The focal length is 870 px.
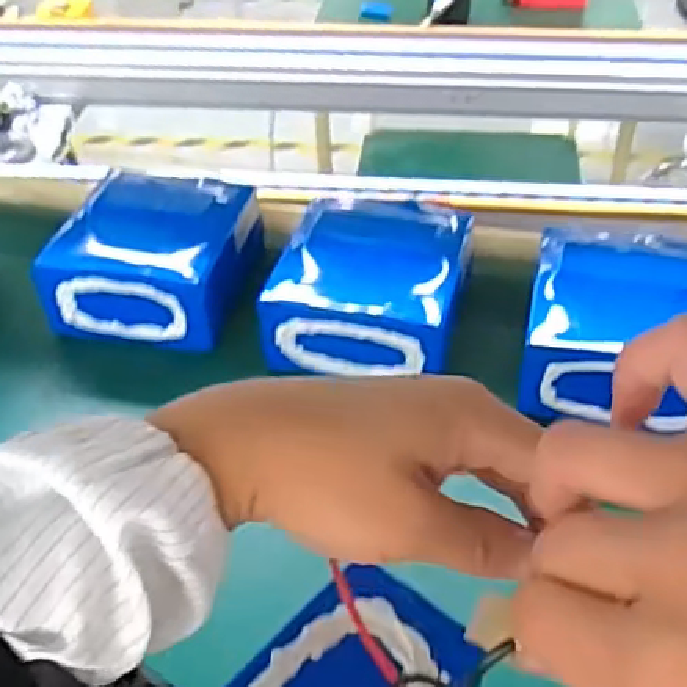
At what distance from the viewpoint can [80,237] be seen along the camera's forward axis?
72.9 centimetres

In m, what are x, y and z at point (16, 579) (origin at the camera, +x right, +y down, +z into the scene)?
(-0.091, 0.066, 0.249)

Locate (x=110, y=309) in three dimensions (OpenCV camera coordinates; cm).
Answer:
(-18.8, -2.7, 71.6)

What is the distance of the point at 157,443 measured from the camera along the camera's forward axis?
0.859 ft

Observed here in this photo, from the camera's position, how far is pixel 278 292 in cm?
65.5

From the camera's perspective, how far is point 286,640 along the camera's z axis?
37.1 centimetres

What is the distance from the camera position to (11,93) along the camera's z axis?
52.92 inches

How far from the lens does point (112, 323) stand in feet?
2.375

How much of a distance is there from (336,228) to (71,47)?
104.8 centimetres

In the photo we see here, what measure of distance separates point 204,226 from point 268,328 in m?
0.116

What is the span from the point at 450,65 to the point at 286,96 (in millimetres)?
310

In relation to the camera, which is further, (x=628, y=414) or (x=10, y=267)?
(x=10, y=267)

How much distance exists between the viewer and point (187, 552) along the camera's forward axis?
256mm

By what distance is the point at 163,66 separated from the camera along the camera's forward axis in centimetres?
157.6

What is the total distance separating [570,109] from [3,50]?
976 mm

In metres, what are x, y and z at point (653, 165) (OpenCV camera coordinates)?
(0.777, -0.446, 2.159)

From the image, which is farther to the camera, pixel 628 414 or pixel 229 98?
pixel 229 98

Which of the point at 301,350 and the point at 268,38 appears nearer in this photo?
the point at 301,350

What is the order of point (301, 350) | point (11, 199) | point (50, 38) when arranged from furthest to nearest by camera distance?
point (50, 38), point (11, 199), point (301, 350)

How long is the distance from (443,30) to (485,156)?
0.754 meters

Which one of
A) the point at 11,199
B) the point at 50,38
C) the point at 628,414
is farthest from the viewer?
the point at 50,38

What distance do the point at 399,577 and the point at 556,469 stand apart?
0.186 meters

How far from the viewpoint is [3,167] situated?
140.3cm
